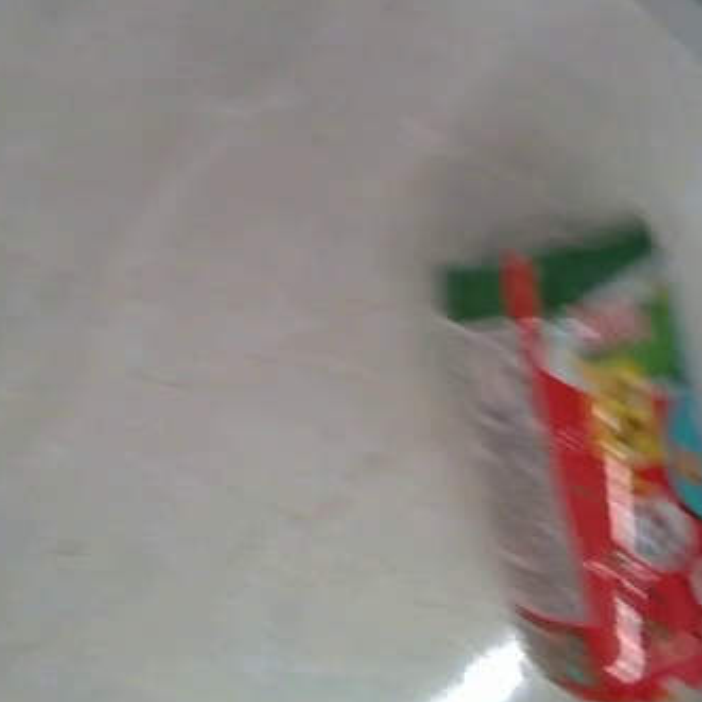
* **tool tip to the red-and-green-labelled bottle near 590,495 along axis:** 9 cm
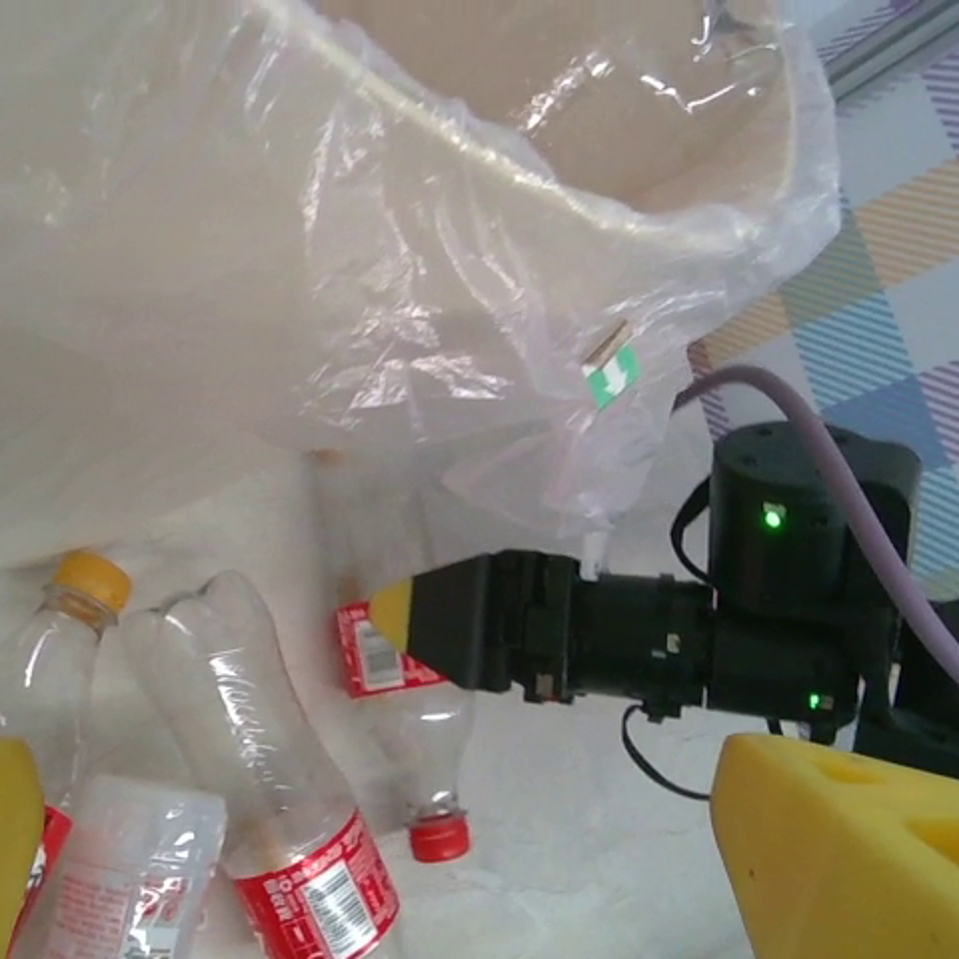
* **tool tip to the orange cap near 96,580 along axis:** 19 cm
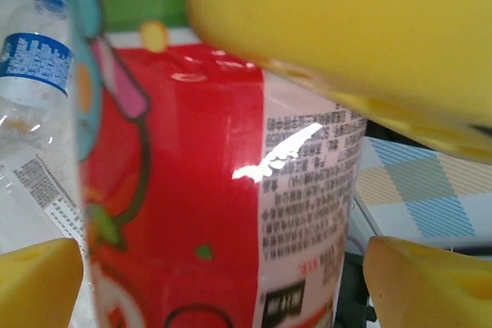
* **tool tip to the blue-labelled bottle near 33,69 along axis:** 19 cm
